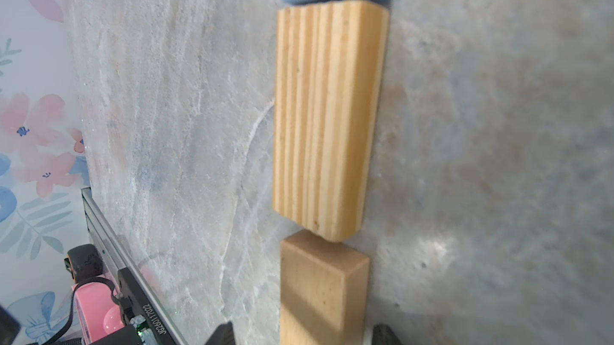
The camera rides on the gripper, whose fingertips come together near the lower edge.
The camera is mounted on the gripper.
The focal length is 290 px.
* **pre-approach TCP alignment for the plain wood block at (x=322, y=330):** 0.4 cm to the right, 0.2 cm up.
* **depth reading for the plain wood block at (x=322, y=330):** 9.6 cm.
